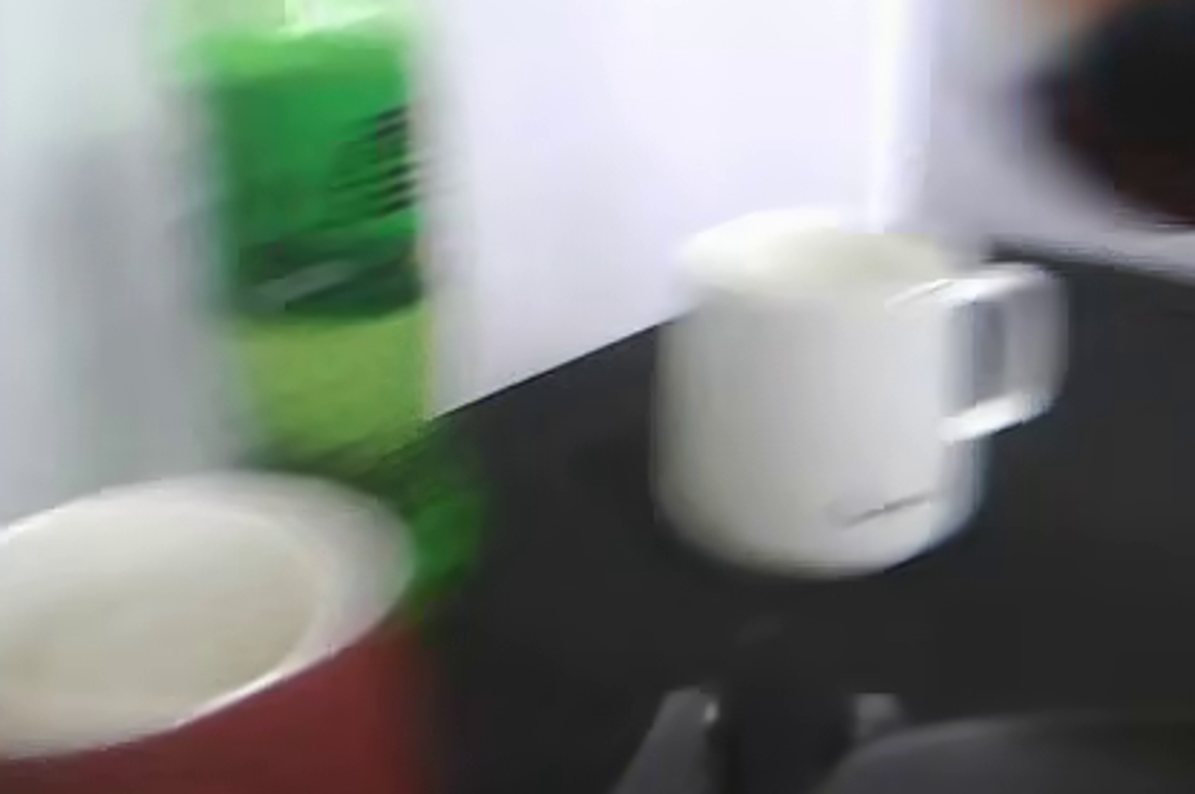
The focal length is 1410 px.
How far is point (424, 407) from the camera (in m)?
0.36
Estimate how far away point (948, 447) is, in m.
0.41
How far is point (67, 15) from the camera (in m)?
0.37
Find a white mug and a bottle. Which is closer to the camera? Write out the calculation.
White mug: at (819, 421), depth ≈ 38.8 cm
Bottle: at (295, 18), depth ≈ 31.2 cm
Comparison: 31.2 < 38.8
Closer to the camera: bottle
